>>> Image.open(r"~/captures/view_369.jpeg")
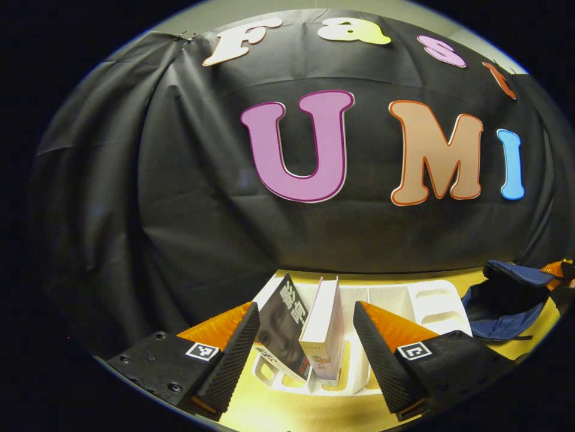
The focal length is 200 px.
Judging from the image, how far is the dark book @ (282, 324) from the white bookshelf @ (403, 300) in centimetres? 24.6
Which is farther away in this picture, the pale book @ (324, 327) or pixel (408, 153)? pixel (408, 153)
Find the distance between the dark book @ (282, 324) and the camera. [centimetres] 24.9
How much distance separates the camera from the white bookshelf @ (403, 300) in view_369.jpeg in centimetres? 29.9
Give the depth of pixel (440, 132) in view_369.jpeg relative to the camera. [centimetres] 32.2
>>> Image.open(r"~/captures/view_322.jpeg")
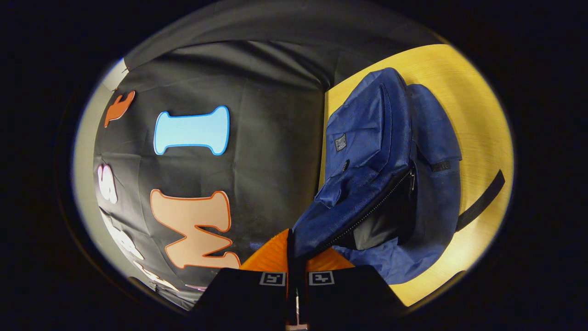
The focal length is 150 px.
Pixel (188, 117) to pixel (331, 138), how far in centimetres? 48.1
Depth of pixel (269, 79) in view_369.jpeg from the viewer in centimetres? 41.3
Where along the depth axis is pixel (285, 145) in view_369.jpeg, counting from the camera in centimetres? 47.5
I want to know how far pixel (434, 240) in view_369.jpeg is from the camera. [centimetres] 46.4
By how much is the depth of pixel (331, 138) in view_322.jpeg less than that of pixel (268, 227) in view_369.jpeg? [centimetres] 25.8
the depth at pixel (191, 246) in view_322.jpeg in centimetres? 36.9
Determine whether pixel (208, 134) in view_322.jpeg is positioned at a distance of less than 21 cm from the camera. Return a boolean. false
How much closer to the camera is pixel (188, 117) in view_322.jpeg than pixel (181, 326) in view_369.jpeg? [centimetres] 11.6
